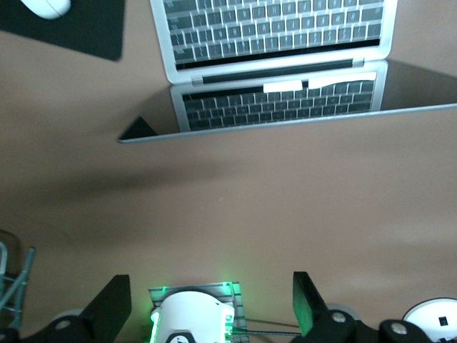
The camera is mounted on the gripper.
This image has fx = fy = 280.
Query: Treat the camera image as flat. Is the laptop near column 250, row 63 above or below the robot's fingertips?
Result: In the camera image, the laptop near column 250, row 63 is above the robot's fingertips.
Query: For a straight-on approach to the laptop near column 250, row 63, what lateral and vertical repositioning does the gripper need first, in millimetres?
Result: The planar move that aligns the end effector with the laptop is 36 mm right and 193 mm up.
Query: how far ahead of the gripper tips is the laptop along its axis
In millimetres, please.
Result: Along where the gripper points, the separation between its tips and the laptop is 229 mm.
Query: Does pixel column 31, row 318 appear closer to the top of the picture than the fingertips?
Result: No.
